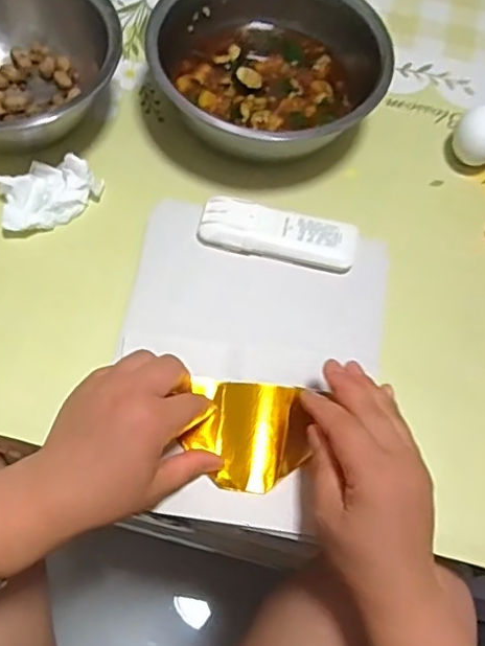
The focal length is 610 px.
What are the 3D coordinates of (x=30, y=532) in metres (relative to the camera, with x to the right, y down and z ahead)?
(-0.121, 0.120, 0.329)

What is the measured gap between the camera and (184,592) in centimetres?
82.7

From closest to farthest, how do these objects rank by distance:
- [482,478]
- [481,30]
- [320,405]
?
[320,405] < [482,478] < [481,30]

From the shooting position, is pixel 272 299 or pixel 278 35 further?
pixel 278 35

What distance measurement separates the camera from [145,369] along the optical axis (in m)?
0.38

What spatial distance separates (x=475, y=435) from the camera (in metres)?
0.48

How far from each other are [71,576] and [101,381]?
1.855 feet

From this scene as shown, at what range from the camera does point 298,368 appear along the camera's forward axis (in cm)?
45.4

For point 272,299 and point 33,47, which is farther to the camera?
point 33,47

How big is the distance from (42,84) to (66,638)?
2.246 feet

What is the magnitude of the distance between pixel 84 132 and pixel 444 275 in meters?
0.34

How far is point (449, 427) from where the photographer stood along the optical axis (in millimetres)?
491

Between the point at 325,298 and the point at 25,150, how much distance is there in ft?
0.91

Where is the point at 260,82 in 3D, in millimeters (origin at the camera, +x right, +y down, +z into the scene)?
(15, -215, 576)

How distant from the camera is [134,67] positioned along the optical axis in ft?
1.96

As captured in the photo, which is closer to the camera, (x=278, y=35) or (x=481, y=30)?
(x=278, y=35)

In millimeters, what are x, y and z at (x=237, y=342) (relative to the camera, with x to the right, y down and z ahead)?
(-4, 15, 464)

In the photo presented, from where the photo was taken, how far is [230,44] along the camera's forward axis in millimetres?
596

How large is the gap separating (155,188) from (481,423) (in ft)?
1.08

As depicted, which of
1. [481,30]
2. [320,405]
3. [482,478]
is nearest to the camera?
[320,405]

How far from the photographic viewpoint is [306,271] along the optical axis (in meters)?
0.51

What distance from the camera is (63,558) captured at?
0.82 m

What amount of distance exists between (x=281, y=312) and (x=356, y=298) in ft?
0.21
